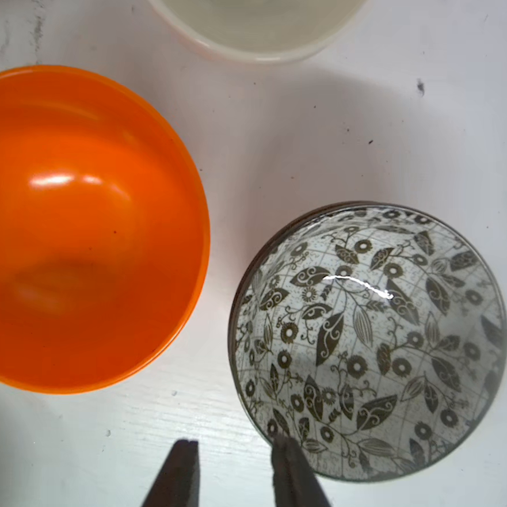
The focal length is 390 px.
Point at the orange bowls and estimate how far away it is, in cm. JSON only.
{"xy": [50, 231], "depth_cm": 18.8}
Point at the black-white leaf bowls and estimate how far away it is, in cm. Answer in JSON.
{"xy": [368, 338], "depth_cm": 21.2}
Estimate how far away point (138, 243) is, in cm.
19.5
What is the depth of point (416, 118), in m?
0.23
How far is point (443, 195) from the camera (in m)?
0.24
